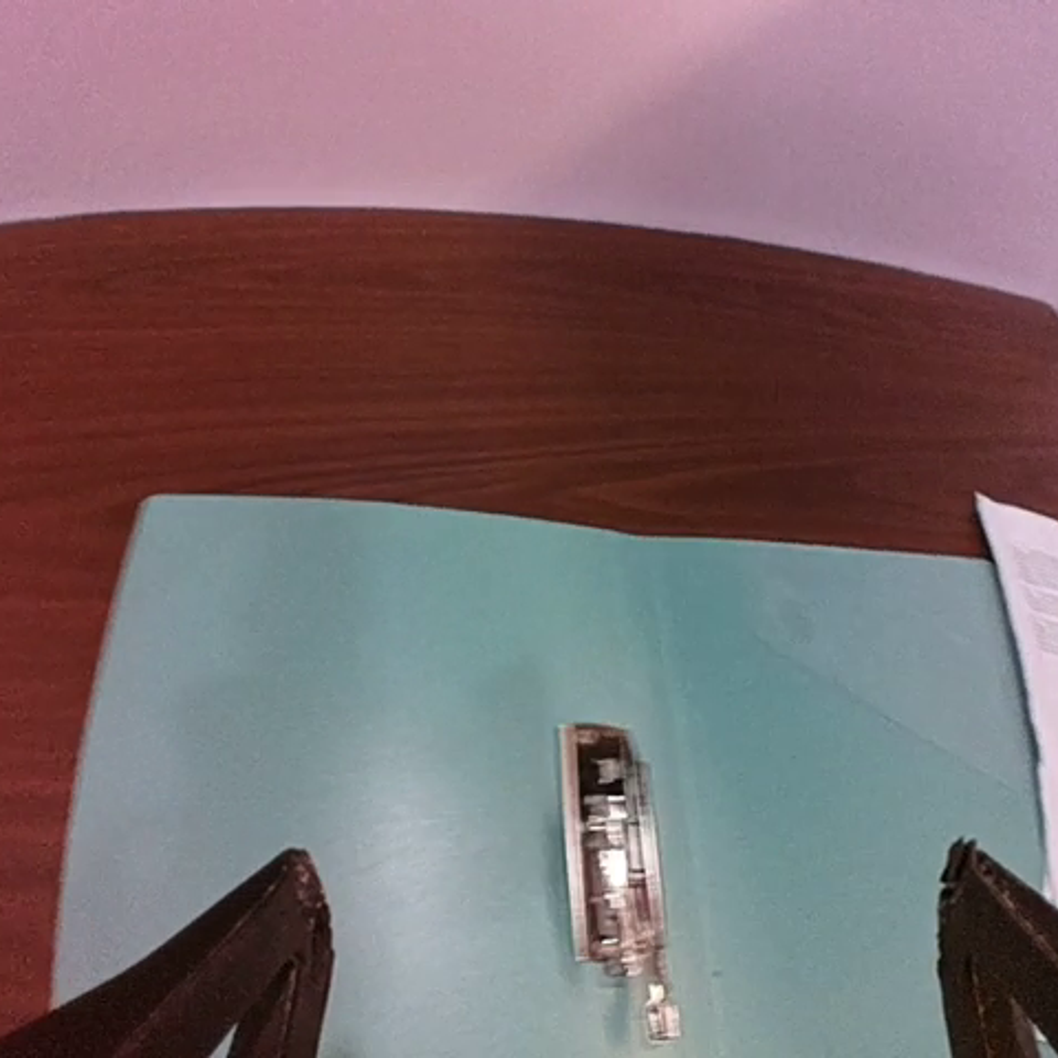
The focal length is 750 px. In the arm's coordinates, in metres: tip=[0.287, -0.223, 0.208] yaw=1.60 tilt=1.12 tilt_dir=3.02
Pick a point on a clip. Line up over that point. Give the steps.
Clip: at (611, 851)
Going straight down, the gripper lands at: (483, 969)
Error right in the picture ≈ 0.046 m
Error up in the picture ≈ 0.050 m
Picture right, in the arm's axes = (cos(yaw), sin(yaw)) = (cos(1.60), sin(1.60)) = (-0.029, 1.000)
Picture up, in the arm's axes = (-sin(yaw), cos(yaw)) = (-1.000, -0.029)
Move = error right × picture right + error up × picture up = 0.046 × (-0.029, 1.000) + 0.050 × (-1.000, -0.029) = (-0.051, 0.045) m
New position = tip + move = (0.287, -0.223) + (-0.051, 0.045) = (0.236, -0.178) m
Length of the move = √((-0.051)² + 0.045²) = 0.068 m
Already lined up (within 0.02 m)? 0.068 ≥ 0.02, so no
